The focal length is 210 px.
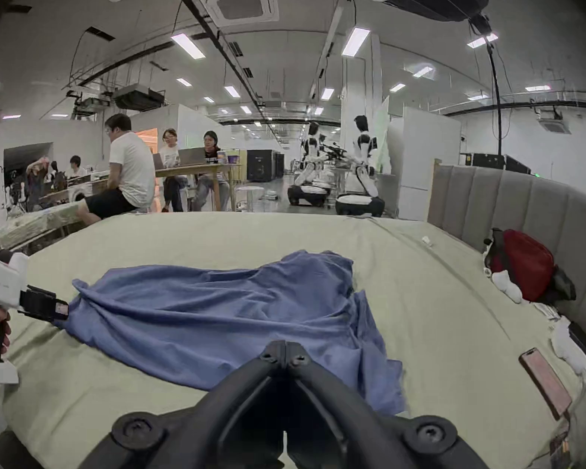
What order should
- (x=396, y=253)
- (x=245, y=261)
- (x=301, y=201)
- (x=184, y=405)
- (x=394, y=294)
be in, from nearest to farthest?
(x=184, y=405) < (x=394, y=294) < (x=245, y=261) < (x=396, y=253) < (x=301, y=201)

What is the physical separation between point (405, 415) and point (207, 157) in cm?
263.1

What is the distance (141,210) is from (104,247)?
1.066 metres

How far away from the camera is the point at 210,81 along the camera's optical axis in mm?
5818

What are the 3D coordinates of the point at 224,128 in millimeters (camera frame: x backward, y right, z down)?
(-7445, -2662, -4189)

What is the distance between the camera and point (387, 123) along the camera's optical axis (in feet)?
10.097

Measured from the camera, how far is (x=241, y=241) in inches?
26.86

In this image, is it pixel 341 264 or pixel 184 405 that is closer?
pixel 184 405

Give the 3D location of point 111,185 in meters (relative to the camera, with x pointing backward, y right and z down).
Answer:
(-1.236, -1.420, -0.420)

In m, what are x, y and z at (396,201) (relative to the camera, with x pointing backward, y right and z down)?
(-2.967, 1.566, -0.525)

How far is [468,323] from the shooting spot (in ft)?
0.978

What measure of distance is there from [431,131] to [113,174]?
148.17 inches

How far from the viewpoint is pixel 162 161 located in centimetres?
211.1

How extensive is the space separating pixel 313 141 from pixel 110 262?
354.7 centimetres

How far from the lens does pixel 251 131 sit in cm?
751.4

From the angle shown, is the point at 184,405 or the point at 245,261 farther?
the point at 245,261

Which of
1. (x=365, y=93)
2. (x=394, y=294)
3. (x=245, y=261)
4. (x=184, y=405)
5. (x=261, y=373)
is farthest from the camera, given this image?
(x=365, y=93)

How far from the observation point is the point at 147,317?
0.273 meters

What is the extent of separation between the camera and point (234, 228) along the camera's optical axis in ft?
2.664

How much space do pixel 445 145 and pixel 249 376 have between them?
3607 millimetres

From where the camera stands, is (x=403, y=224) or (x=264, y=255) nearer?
(x=264, y=255)

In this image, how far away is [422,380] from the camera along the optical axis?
20.5cm

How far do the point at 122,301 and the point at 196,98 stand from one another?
29.002 feet
